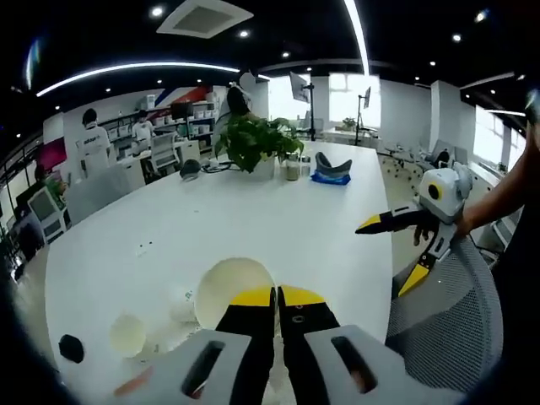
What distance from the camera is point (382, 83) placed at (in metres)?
3.593

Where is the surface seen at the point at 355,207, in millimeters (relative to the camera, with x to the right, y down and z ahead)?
(274, 19, 558)

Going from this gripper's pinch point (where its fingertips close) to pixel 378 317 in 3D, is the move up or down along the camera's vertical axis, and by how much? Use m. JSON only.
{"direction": "down", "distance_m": 0.150}

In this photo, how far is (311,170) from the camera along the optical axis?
91.5 cm

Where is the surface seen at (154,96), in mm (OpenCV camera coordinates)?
(-3418, -3022, 3588)

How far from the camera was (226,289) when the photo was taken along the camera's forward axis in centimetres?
12.7

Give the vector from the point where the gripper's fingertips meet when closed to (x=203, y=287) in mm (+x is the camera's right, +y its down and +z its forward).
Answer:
(-55, 19, 1)

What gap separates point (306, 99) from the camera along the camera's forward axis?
2.020 metres

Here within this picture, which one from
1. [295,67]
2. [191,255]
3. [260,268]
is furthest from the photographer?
[295,67]

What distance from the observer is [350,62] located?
3313 millimetres

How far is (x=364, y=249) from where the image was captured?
384 mm

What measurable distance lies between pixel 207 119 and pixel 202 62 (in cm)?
230.8

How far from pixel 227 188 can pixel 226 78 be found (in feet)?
20.367

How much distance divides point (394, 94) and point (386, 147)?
1.652 meters

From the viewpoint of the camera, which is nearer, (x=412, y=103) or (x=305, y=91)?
(x=305, y=91)

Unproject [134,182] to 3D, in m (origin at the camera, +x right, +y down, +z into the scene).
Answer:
(-2.053, -0.288, 2.027)

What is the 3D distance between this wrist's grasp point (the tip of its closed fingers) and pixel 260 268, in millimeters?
12

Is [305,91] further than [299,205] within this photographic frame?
Yes

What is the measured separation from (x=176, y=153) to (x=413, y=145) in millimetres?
5801

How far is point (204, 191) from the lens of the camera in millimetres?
745

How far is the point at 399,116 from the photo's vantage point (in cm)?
370.7

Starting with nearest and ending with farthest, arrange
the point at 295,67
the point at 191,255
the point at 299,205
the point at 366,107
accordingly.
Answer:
the point at 191,255 < the point at 299,205 < the point at 366,107 < the point at 295,67

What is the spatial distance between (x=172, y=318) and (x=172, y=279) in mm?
138

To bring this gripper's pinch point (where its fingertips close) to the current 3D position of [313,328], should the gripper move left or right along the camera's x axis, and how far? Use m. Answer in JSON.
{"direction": "right", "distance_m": 0.019}

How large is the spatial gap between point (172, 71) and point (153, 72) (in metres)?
0.610

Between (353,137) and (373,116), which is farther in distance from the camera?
(373,116)

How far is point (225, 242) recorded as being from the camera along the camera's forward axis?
43.6cm
